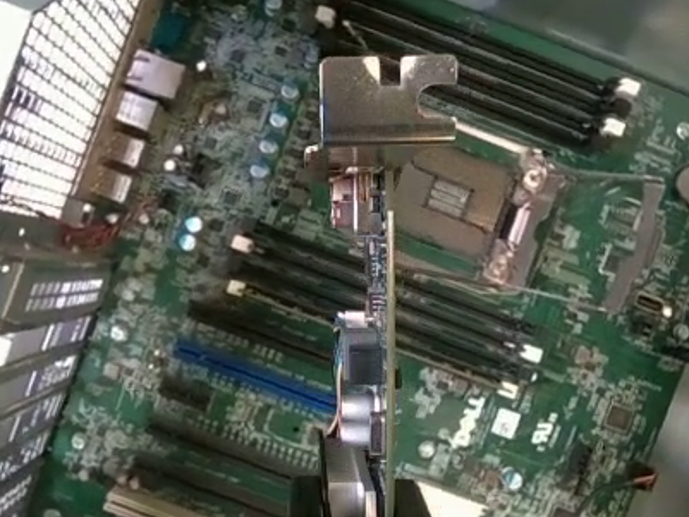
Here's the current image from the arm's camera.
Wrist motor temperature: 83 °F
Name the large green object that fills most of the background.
A computer motherboard

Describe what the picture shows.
A gripper at the bottom edge holds an expansion card with a metal bracket, seen edge-on, above a green Dell motherboard inside a computer case.

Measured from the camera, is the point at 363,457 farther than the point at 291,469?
no

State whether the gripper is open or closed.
Closed on a circuit card

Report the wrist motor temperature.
The wrist motor temperature is 83 °F.

